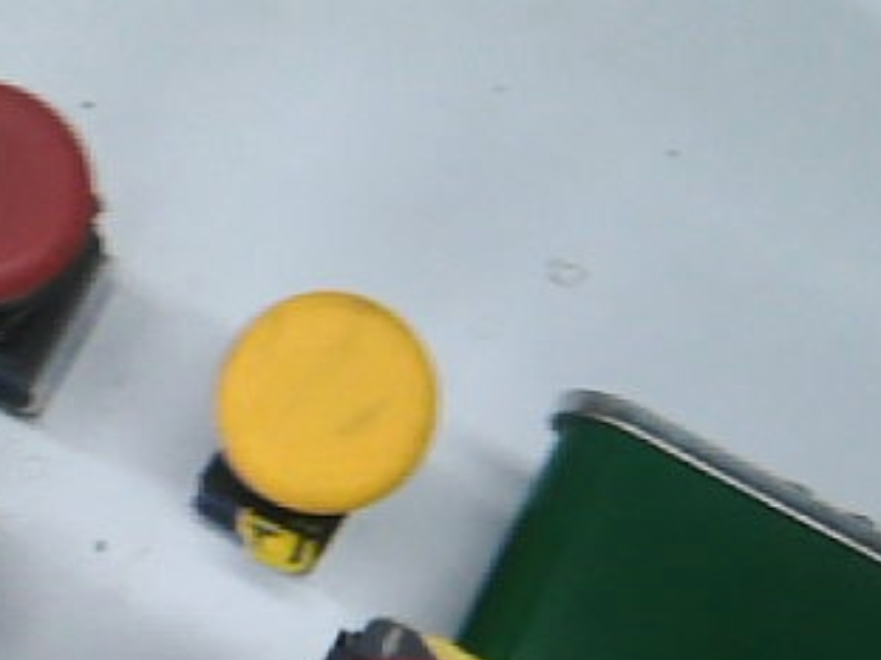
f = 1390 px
(1) Tell me if the yellow button is wider than 2 inches.
Solution: No.
(2) What's the depth to the yellow button, in inches? Roughly is fine.
Solution: 9
